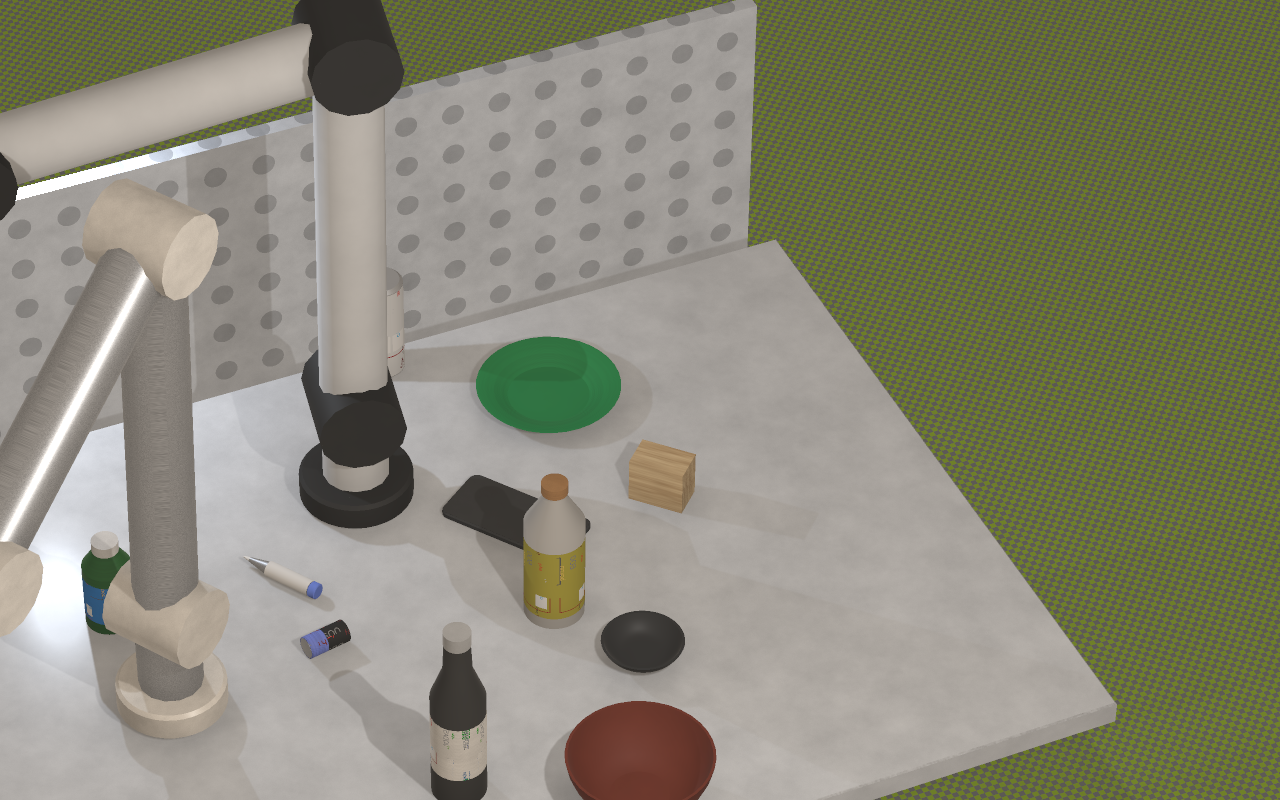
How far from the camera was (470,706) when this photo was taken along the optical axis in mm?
4883

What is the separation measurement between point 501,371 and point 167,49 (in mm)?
2104

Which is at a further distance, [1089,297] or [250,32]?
[250,32]

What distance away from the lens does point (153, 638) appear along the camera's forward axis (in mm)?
4956

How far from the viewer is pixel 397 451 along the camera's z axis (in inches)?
210.18

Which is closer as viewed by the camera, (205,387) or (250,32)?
(205,387)

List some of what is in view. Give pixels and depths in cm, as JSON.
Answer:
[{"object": "bowl", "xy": [642, 641], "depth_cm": 516.0}, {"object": "marker", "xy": [288, 577], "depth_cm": 520.9}]

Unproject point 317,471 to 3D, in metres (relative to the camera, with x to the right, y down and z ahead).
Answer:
(-0.365, 0.081, 5.311)

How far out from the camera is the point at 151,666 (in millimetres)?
5007

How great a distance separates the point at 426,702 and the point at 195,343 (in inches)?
25.87

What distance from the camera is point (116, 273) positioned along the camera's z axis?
462.5 centimetres

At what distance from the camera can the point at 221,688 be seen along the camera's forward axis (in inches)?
198.94

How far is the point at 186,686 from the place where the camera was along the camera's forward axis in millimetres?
5030

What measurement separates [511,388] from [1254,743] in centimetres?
138.7

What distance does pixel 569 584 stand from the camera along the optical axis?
5.138 m

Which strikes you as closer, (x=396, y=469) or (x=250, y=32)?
(x=396, y=469)

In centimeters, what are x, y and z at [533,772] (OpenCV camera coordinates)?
(-11.4, 39.8, 501.4)

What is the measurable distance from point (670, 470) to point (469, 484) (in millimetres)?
234
